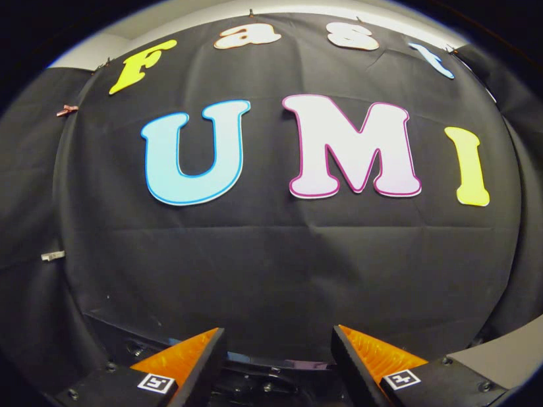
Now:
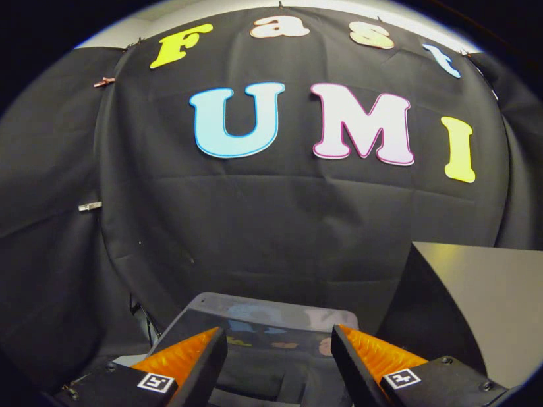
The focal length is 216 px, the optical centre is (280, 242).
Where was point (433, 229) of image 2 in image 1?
[446, 272]
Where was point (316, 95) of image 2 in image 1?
[290, 112]
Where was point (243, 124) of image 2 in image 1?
[200, 158]
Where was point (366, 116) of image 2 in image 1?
[357, 135]
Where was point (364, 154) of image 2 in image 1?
[358, 187]
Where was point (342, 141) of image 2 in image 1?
[329, 172]
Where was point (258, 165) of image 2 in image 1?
[222, 213]
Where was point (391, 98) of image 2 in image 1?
[385, 108]
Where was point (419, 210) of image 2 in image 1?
[430, 252]
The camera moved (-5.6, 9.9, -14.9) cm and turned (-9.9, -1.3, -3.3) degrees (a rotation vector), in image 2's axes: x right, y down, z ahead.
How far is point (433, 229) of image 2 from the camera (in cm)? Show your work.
In image 1: (446, 272)
Lens distortion: too large to triangulate
Depth ≈ 65.1 cm
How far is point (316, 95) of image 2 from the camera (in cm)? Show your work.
In image 1: (290, 112)
Lens distortion: too large to triangulate
Depth ≈ 52.8 cm
